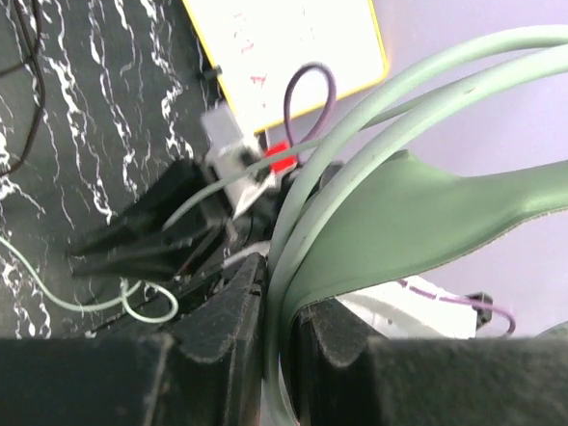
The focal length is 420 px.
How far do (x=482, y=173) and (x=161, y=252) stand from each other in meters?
0.590

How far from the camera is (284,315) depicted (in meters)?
0.105

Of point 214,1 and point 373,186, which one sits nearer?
point 373,186

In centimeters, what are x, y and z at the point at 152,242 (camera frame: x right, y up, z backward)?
(-10.2, -2.3, -32.4)

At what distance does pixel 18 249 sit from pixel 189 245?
0.253 m

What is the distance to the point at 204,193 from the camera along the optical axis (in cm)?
31.4

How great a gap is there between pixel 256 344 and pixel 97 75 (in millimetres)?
537

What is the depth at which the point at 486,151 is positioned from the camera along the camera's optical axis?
697 mm

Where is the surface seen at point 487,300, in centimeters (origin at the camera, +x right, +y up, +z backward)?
(25.5, -10.9, -51.9)

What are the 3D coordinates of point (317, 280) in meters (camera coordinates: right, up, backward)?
(0.008, -0.017, -0.102)

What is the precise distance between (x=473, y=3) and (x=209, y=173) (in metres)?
0.558

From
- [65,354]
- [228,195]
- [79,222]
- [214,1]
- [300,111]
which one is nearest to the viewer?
[65,354]

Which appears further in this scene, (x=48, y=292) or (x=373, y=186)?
(x=48, y=292)

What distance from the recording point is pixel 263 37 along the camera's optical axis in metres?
0.677

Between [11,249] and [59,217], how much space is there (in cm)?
6.4

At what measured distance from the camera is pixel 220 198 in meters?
0.321

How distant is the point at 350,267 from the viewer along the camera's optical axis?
10.0cm

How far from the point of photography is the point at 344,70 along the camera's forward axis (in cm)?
72.2

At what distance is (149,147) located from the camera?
60.6 cm

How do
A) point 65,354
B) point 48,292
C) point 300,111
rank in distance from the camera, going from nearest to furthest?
point 65,354 < point 48,292 < point 300,111

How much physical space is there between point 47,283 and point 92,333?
90 mm

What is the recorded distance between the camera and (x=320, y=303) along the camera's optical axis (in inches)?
3.87

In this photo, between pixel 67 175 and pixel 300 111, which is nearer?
pixel 67 175
